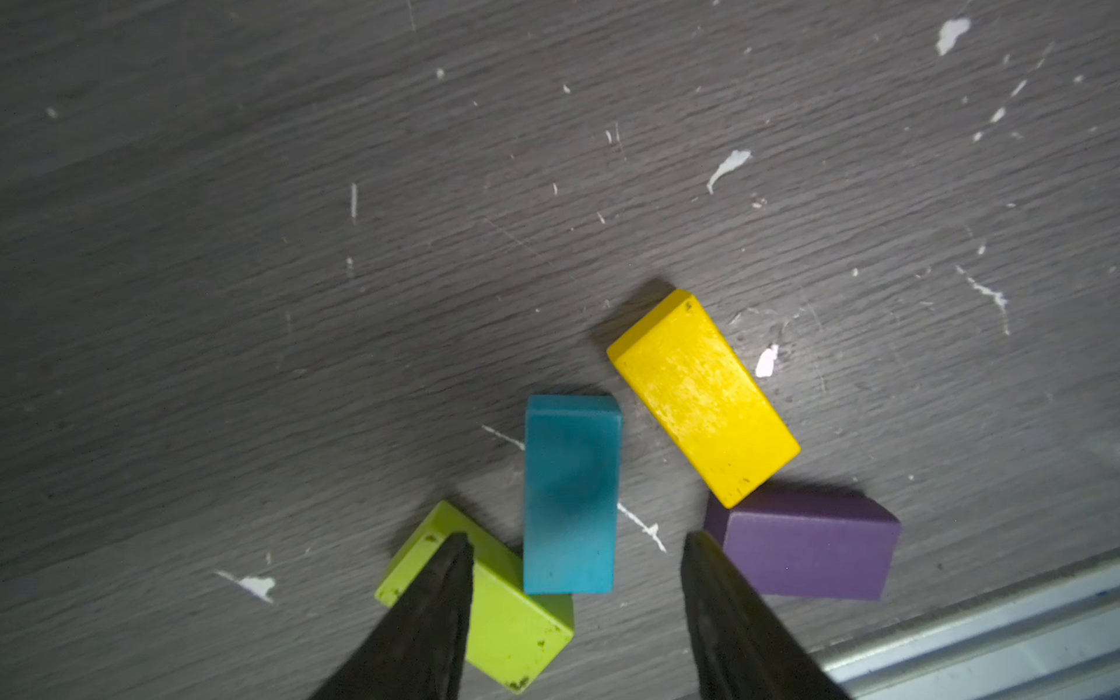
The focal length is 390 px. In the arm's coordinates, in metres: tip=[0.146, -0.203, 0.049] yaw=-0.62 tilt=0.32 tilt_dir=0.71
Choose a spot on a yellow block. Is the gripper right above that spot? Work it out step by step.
Yellow block: pixel (674, 358)
Spot straight below the gripper: (563, 501)
Error right in the image ≈ 0.032 m
Error up in the image ≈ 0.041 m
Image right, in the arm's axes = (cos(yaw), sin(yaw)) = (cos(-0.62), sin(-0.62)) = (0.814, -0.581)
Image up, in the arm's axes = (-sin(yaw), cos(yaw)) = (0.581, 0.814)
Move = error right × image right + error up × image up = 0.032 × (0.814, -0.581) + 0.041 × (0.581, 0.814) = (0.050, 0.015) m
Goal = tip + move = (0.146, -0.203) + (0.050, 0.015) = (0.196, -0.188) m
Length of the move = √(0.050² + 0.015²) = 0.052 m
Lined up (within 0.02 m)? 0.052 ≥ 0.02, so no
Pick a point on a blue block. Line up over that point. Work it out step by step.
Blue block: pixel (573, 426)
Spot straight below the gripper: (563, 501)
Error right in the image ≈ 0.003 m
Error up in the image ≈ 0.023 m
Image right, in the arm's axes = (cos(yaw), sin(yaw)) = (cos(-0.62), sin(-0.62)) = (0.814, -0.581)
Image up, in the arm's axes = (-sin(yaw), cos(yaw)) = (0.581, 0.814)
Move = error right × image right + error up × image up = 0.003 × (0.814, -0.581) + 0.023 × (0.581, 0.814) = (0.016, 0.017) m
Goal = tip + move = (0.146, -0.203) + (0.016, 0.017) = (0.162, -0.186) m
Length of the move = √(0.016² + 0.017²) = 0.023 m
Lined up before moving (within 0.02 m)? 0.023 ≥ 0.02, so no
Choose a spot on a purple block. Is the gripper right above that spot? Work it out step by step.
Purple block: pixel (811, 545)
Spot straight below the gripper: (563, 501)
Error right in the image ≈ 0.081 m
Error up in the image ≈ -0.019 m
Image right, in the arm's axes = (cos(yaw), sin(yaw)) = (cos(-0.62), sin(-0.62)) = (0.814, -0.581)
Image up, in the arm's axes = (-sin(yaw), cos(yaw)) = (0.581, 0.814)
Move = error right × image right + error up × image up = 0.081 × (0.814, -0.581) + (-0.019) × (0.581, 0.814) = (0.055, -0.063) m
Goal = tip + move = (0.146, -0.203) + (0.055, -0.063) = (0.201, -0.266) m
Length of the move = √(0.055² + (-0.063)²) = 0.084 m
Lined up (within 0.02 m)? 0.084 ≥ 0.02, so no
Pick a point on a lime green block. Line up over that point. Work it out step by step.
Lime green block: pixel (522, 628)
Spot straight below the gripper: (563, 501)
Error right in the image ≈ -0.014 m
Error up in the image ≈ -0.043 m
Image right, in the arm's axes = (cos(yaw), sin(yaw)) = (cos(-0.62), sin(-0.62)) = (0.814, -0.581)
Image up, in the arm's axes = (-sin(yaw), cos(yaw)) = (0.581, 0.814)
Move = error right × image right + error up × image up = -0.014 × (0.814, -0.581) + (-0.043) × (0.581, 0.814) = (-0.036, -0.027) m
Goal = tip + move = (0.146, -0.203) + (-0.036, -0.027) = (0.110, -0.230) m
Length of the move = √((-0.036)² + (-0.027)²) = 0.045 m
Lined up before moving (within 0.02 m)? 0.045 ≥ 0.02, so no
